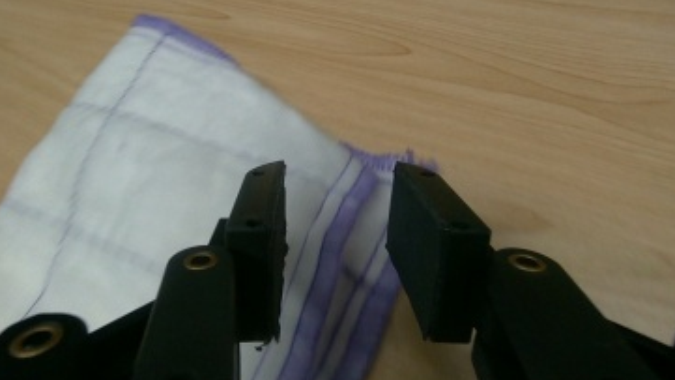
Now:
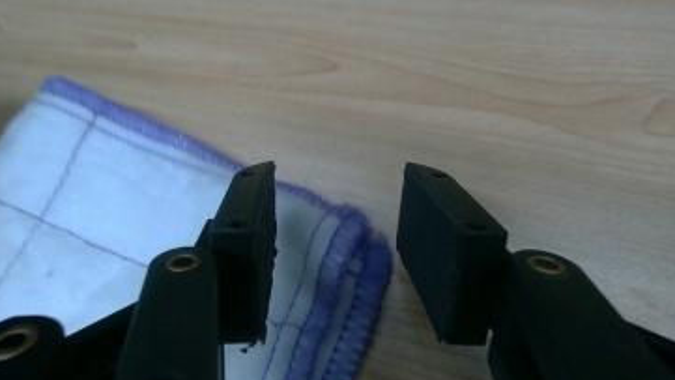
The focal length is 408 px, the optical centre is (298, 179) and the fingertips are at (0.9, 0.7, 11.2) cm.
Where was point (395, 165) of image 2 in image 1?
[457, 136]
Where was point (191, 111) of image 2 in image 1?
[277, 75]
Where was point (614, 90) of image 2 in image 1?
[659, 94]
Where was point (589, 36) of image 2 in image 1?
[641, 48]
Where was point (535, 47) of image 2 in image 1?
[590, 53]
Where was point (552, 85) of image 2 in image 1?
[602, 84]
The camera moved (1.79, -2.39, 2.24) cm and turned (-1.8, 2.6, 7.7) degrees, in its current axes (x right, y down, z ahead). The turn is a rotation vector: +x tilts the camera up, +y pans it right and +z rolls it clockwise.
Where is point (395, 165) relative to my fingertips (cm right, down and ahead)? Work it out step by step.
In image 1: (457, 136)
Lens distortion: small
Without the rotation = (457, 136) rotated by (1.8, -2.6, -7.7) degrees = (429, 104)
Parallax in y = 104 − 165 = -61 px
Pixels from centre = 104 − 179 = -75 px
Depth = (focal length × move down − pixels from centre × move ahead) ÷ parallax = (408 × (-2.39) − (-75) × 2.24) ÷ (-61) = (-975.12 − (-168)) ÷ (-61) = -807.12 ÷ (-61) = 13.2 cm
Right of the camera = (x − centre x) × depth ÷ focal length = (395 − 298) × 13.2 ÷ 408 = 3.1 cm
Down from the camera = (y − centre y) × depth ÷ focal length = (165 − 179) × 13.2 ÷ 408 = -0.5 cm
Offset = (right, down, depth) − fingertips = (3.1, -0.5, 13.2) − (0.9, 0.7, 11.2) = (2.2, -1.2, 2.0) cm
Between the fingers? no
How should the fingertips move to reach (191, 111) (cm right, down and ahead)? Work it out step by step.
In image 1: (277, 75)
Lens distortion: small
Without the rotation = (277, 75) rotated by (1.8, -2.6, -7.7) degrees = (243, 66)
Parallax in x = 243 − 191 = 52 px
Pixels from centre = 243 − 298 = -55 px
Depth = (focal length × move right − pixels from centre × move ahead) ÷ parallax = (408 × 1.79 − (-55) × 2.24) ÷ 52 = (730.32 − (-123.2)) ÷ 52 = 853.52 ÷ 52 = 16.4 cm
Right of the camera = (x − centre x) × depth ÷ focal length = (191 − 298) × 16.4 ÷ 408 = -4.3 cm
Down from the camera = (y − centre y) × depth ÷ focal length = (111 − 179) × 16.4 ÷ 408 = -2.7 cm
Offset = (right, down, depth) − fingertips = (-4.3, -2.7, 16.4) − (0.9, 0.7, 11.2) = (-5.2, -3.4, 5.2) cm
Between the fingers? no
